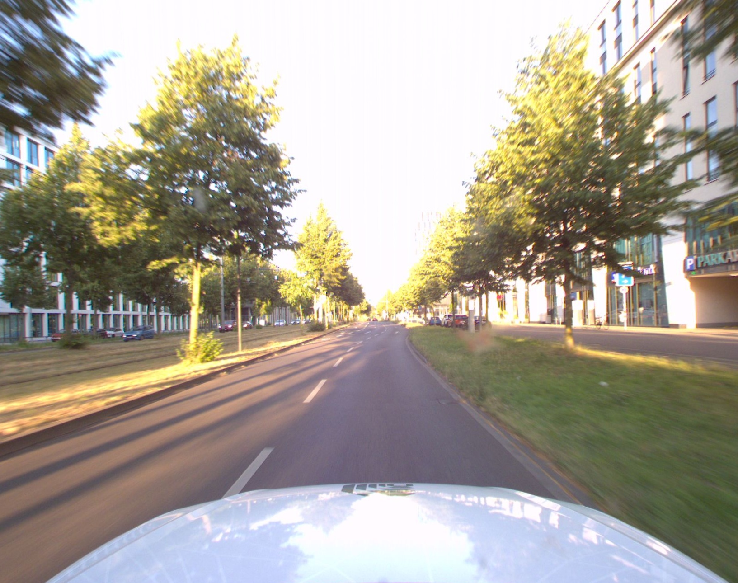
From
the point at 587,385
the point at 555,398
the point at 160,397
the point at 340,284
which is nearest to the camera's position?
the point at 555,398

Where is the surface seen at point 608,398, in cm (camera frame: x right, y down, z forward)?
(377, 168, 680)

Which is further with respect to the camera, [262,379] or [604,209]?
[604,209]

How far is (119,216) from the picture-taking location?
12.3 m

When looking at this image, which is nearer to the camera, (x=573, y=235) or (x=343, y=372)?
(x=343, y=372)

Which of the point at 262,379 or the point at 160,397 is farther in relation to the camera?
the point at 262,379

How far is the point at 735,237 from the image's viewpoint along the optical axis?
17.4ft

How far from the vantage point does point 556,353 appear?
1333cm

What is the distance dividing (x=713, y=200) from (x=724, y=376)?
374 centimetres

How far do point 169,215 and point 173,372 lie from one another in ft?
16.4

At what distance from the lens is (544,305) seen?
49.3 meters

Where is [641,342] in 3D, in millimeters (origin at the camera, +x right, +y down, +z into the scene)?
(11916, 2218, 19013)

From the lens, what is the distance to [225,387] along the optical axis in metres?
9.89

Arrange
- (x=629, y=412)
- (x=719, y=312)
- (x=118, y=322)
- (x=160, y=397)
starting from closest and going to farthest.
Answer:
(x=629, y=412) < (x=160, y=397) < (x=719, y=312) < (x=118, y=322)

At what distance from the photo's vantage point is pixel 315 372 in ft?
41.2

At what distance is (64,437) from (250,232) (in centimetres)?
910

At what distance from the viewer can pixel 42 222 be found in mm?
21929

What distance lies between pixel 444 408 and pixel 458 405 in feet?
1.17

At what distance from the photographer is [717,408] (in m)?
5.84

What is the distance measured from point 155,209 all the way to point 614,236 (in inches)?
520

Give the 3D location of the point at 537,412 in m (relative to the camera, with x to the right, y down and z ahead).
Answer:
(2.44, 1.73, 6.23)

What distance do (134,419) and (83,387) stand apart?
3560 millimetres

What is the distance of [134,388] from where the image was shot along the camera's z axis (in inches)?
344
